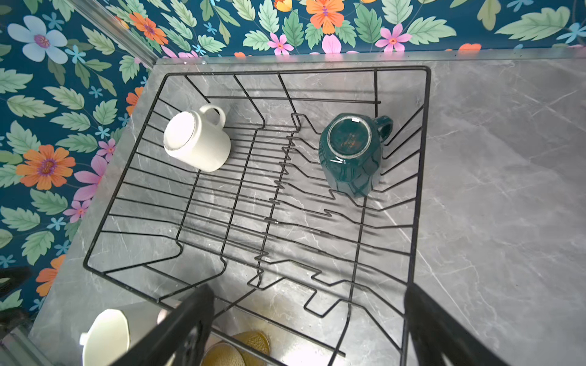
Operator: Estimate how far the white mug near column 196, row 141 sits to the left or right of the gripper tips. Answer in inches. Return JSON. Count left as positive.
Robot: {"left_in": 6.9}
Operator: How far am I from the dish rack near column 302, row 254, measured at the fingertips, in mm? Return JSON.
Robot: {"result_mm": 247}
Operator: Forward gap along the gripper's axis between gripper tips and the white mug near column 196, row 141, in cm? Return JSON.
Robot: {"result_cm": 26.1}
